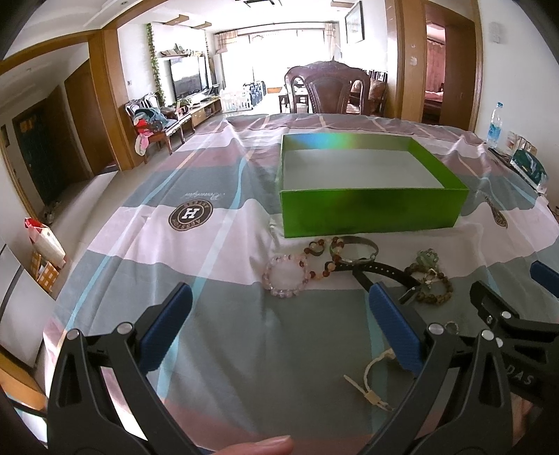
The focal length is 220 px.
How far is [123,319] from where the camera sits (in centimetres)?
19.7

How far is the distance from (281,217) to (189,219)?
0.155m

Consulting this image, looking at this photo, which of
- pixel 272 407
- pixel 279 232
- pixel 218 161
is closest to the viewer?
pixel 272 407

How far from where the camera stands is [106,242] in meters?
0.308

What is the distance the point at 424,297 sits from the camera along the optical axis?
0.192 metres

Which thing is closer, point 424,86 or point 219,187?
point 219,187

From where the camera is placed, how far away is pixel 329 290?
0.223 metres

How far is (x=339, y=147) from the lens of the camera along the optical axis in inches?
15.87

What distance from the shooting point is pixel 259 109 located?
416.6cm

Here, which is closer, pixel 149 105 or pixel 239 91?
pixel 149 105

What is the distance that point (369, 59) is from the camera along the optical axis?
8.183 ft

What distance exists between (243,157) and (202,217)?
0.171 metres

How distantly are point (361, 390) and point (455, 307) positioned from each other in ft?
0.486

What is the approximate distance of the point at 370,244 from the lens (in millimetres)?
261

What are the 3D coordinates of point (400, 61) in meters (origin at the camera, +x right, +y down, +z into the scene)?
(1.263, -1.686, 1.512)

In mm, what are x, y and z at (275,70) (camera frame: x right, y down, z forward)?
(-118, -3975, 4665)

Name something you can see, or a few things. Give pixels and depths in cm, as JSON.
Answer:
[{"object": "desk", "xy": [244, 350], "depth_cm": 17.8}]

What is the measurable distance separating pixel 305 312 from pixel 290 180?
248mm
